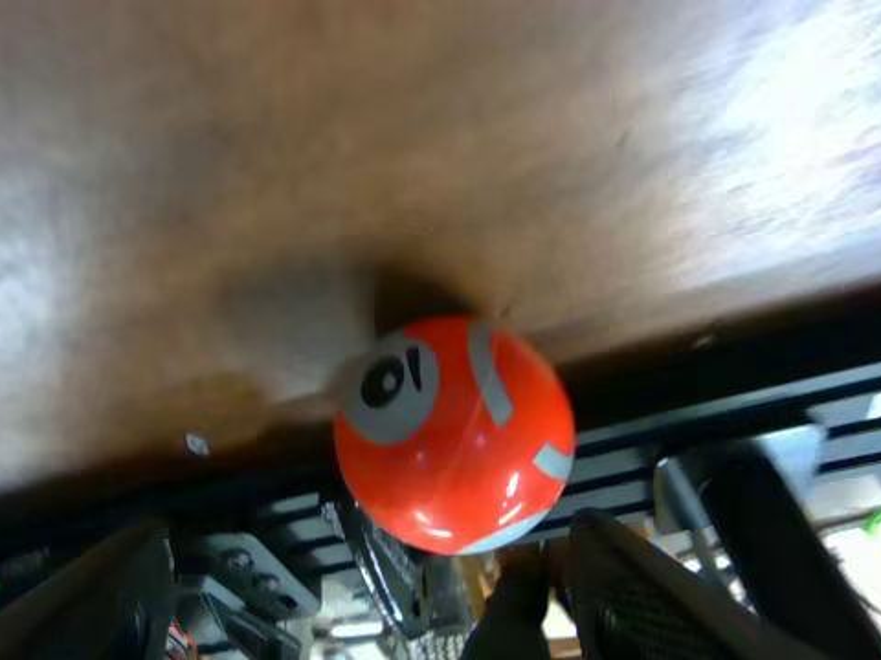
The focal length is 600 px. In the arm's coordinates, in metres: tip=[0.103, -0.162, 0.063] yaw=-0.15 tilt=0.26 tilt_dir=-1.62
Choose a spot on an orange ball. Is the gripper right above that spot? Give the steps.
Orange ball: pixel (454, 422)
Spot straight below the gripper: (368, 269)
Gap right in the picture ~ 0.018 m
Gap up in the picture ~ -0.007 m
Picture right, in the arm's axes = (cos(yaw), sin(yaw)) = (cos(-0.15), sin(-0.15)) = (0.989, -0.149)
Picture up, in the arm's axes = (-sin(yaw), cos(yaw)) = (0.149, 0.989)
Move = gap right * picture right + gap up * picture up = 0.018 * (0.989, -0.149) + (-0.007) * (0.149, 0.989) = (0.017, -0.010) m
Target = tip + move = (0.103, -0.162) + (0.017, -0.010) = (0.120, -0.172) m
Distance to move = sqrt(0.017**2 + (-0.010)**2) = 0.01972 m
Lined up (within 0.02 m)? 0.01972 < 0.02, so yes
